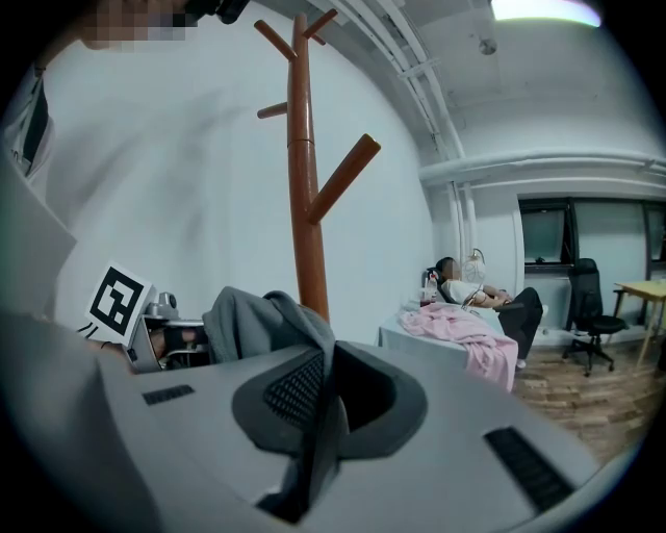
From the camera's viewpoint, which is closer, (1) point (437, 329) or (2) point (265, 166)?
(2) point (265, 166)

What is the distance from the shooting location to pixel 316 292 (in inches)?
5.55

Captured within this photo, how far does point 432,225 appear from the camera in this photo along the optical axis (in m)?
1.729

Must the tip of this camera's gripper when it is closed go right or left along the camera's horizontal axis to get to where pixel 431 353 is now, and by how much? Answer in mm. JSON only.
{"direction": "right", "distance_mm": 420}

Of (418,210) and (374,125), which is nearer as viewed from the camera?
(374,125)

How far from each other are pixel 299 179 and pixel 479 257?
0.869 meters

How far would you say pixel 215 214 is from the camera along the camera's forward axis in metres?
0.276

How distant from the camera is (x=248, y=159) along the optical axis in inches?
12.33

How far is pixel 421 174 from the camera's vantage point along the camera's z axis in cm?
138.9

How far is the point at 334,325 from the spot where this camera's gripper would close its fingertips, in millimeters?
462

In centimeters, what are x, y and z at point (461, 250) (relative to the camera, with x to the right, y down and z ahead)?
(134.7, -15.2, 138.0)

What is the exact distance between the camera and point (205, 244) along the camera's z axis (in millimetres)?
264

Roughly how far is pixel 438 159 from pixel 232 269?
7.418 feet

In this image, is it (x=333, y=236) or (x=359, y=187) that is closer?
(x=333, y=236)

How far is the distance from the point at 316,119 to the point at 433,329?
975 mm

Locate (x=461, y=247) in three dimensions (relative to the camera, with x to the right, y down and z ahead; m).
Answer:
(1.348, -0.185, 1.379)

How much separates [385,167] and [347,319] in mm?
895

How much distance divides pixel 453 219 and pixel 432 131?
3.527ft

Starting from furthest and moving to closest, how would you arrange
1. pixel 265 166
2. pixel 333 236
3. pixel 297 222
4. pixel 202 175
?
1. pixel 333 236
2. pixel 265 166
3. pixel 202 175
4. pixel 297 222

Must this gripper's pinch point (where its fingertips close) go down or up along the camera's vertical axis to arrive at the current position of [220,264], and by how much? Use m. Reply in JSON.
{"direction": "up", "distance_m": 0.053}

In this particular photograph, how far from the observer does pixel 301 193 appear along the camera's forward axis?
14.9 centimetres

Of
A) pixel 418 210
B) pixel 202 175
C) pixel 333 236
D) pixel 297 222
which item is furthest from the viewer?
pixel 418 210

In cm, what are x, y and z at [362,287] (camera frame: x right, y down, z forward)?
(12.5, 9.9, 66.0)

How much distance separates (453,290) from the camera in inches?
41.04

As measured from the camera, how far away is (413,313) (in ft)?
2.471

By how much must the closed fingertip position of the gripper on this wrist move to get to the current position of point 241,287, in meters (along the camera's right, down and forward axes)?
(-0.198, -0.001, 0.213)

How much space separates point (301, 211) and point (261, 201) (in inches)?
10.36
